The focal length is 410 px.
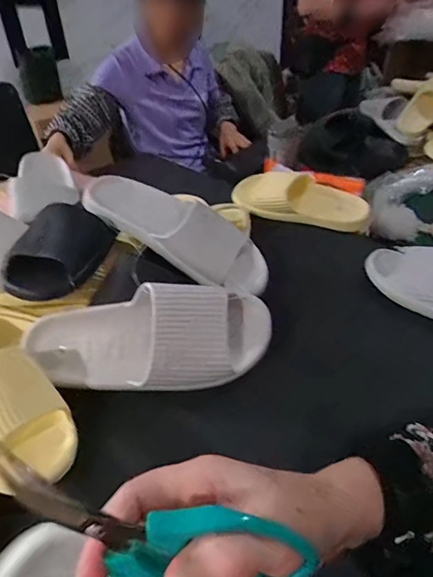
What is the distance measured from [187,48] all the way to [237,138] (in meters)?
0.31

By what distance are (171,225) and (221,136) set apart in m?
1.02

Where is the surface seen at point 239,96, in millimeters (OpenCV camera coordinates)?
(97, -812, 1719)

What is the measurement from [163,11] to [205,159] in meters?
0.42

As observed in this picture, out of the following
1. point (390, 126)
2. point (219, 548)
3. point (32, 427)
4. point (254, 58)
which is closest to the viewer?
point (219, 548)

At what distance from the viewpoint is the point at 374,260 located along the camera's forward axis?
608 millimetres

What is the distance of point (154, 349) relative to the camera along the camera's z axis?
42.1cm

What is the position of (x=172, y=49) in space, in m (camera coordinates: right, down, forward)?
(-0.137, -0.739, 1.258)

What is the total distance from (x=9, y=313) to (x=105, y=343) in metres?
0.17

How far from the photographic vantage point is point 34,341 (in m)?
0.47

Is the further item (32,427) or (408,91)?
(408,91)

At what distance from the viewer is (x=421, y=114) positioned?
1.15 metres

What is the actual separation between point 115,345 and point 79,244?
136 mm

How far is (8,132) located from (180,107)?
56.9 cm

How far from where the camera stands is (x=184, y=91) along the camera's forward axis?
4.332 feet

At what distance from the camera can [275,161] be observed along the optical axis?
35.12 inches

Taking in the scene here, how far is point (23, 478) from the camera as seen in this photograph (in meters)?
0.34

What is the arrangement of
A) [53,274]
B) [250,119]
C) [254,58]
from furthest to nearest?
[254,58] → [250,119] → [53,274]

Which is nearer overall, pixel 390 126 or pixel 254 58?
pixel 390 126

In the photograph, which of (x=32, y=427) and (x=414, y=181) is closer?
(x=32, y=427)

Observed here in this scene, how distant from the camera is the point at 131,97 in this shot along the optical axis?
1313 millimetres

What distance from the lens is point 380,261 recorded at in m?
0.61

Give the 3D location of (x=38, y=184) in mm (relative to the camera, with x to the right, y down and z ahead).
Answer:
(-316, -185, 723)
